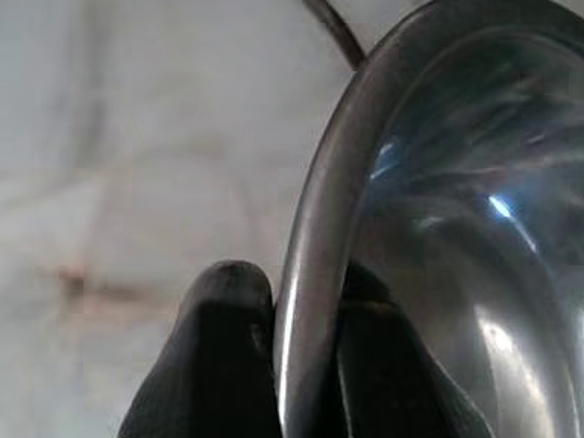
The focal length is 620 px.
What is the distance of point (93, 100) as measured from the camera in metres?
0.808

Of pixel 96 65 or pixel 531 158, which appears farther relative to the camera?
pixel 96 65

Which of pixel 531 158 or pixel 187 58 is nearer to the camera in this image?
pixel 531 158

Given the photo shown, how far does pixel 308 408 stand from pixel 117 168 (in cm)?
75.9

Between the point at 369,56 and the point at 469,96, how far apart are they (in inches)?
1.96

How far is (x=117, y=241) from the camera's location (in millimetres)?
753

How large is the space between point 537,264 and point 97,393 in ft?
2.022

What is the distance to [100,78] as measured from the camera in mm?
816

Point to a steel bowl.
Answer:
(502, 317)

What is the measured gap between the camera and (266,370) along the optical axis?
0.064m

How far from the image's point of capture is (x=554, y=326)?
0.576ft

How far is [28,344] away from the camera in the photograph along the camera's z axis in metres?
0.707

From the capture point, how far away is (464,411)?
0.064m

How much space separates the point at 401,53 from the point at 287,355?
5.1cm

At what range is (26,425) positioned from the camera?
2.211ft

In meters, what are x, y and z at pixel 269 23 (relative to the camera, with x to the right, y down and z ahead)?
(-0.032, -0.265, 0.847)

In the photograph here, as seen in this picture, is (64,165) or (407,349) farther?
(64,165)

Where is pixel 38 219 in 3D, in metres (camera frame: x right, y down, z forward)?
(-0.324, 0.000, 0.764)
